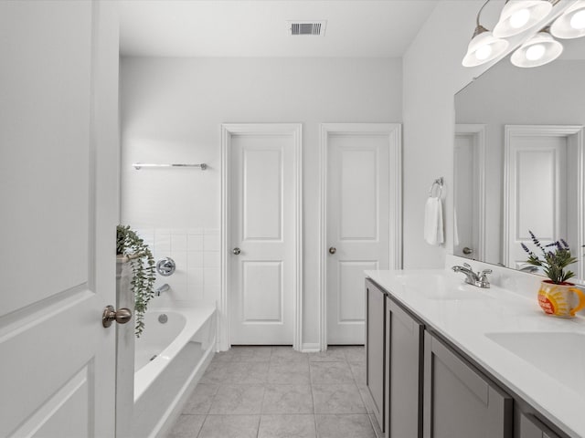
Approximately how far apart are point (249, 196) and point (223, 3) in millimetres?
1467

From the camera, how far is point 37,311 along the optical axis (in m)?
0.63

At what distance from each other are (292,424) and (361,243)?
1595 millimetres

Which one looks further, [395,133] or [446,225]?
[395,133]

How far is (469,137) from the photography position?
1.74m

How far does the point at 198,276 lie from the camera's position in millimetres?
2930

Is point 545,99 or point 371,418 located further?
point 371,418

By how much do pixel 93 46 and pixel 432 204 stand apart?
1.92m

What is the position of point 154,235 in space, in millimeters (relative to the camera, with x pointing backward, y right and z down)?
(-2941, -1238, 151)

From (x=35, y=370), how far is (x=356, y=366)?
238cm

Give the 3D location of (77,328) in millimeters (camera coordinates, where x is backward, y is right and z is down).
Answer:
(-757, -496, 254)

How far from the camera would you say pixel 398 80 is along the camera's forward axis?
9.56ft

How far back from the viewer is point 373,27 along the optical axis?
2473 mm

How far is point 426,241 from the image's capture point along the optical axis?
2.33 m

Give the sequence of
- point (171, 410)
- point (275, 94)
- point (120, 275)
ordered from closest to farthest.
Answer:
point (120, 275), point (171, 410), point (275, 94)

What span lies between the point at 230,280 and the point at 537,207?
7.67 ft

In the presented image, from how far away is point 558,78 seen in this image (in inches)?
47.6

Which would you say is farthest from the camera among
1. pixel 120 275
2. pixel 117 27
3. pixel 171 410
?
pixel 171 410

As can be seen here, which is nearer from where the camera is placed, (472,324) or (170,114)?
(472,324)

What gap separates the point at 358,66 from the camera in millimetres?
2914

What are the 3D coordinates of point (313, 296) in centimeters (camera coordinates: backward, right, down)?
(-291, 18, 68)

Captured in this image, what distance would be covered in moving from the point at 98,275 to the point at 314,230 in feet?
7.10

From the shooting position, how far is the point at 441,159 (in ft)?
6.91
